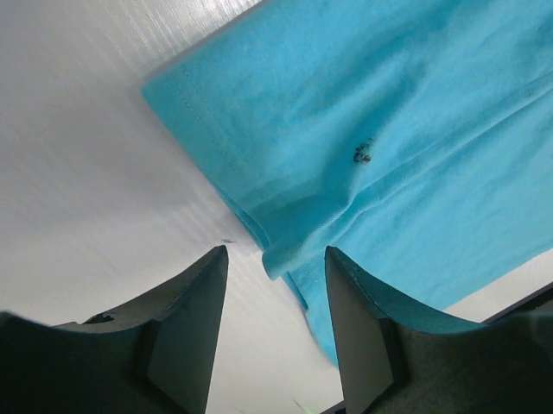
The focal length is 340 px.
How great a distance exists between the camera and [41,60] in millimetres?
116

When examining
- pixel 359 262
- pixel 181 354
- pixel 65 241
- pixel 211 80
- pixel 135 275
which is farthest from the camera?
pixel 359 262

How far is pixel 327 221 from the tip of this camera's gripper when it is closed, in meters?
0.04

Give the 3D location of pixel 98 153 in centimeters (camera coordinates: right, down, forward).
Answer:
(-7.4, -2.7, 14.0)

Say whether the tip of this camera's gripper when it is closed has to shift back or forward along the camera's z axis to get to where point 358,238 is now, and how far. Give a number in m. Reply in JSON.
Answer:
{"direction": "forward", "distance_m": 0.057}

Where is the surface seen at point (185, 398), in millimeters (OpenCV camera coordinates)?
(-23, 46, 85)

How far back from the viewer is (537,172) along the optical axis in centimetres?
23.0

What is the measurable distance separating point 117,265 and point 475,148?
0.21 m

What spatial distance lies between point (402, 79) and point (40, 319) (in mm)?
220

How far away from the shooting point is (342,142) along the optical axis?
0.16 m

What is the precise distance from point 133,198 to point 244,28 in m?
0.09

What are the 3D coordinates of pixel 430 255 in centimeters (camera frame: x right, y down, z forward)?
(11.6, 2.8, 24.8)

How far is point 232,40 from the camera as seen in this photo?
0.12 metres

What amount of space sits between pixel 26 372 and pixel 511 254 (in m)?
0.33

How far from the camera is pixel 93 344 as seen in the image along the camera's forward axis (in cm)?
4.5

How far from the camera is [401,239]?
0.746 ft

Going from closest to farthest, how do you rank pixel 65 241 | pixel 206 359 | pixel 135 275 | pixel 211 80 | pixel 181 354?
1. pixel 181 354
2. pixel 206 359
3. pixel 211 80
4. pixel 65 241
5. pixel 135 275

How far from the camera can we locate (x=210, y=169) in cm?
15.5

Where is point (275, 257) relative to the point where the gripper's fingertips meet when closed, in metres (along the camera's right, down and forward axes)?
(0.001, 0.003, 0.018)

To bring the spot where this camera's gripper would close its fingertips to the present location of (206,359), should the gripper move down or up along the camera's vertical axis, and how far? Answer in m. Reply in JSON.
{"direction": "down", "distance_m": 0.028}

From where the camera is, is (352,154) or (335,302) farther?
(352,154)

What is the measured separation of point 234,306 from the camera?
0.22 m

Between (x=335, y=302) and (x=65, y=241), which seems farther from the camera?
(x=65, y=241)

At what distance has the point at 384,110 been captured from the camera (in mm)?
155

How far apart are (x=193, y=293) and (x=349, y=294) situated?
0.04 metres

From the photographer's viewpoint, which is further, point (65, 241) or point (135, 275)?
point (135, 275)
